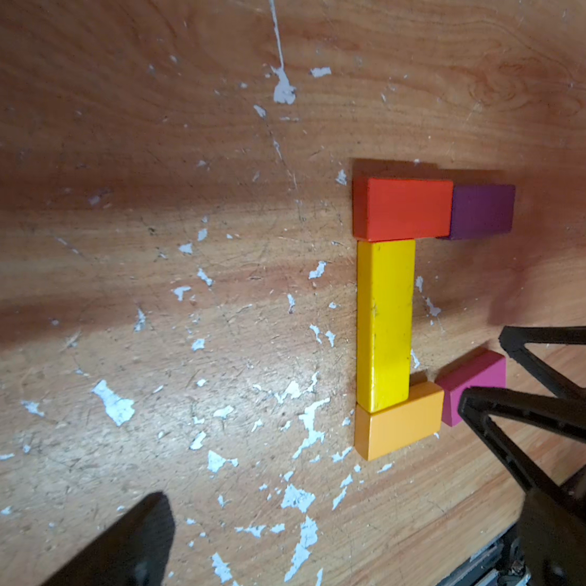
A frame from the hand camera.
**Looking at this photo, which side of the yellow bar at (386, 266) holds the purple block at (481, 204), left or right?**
Right

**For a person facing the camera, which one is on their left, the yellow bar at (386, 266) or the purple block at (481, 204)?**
The purple block

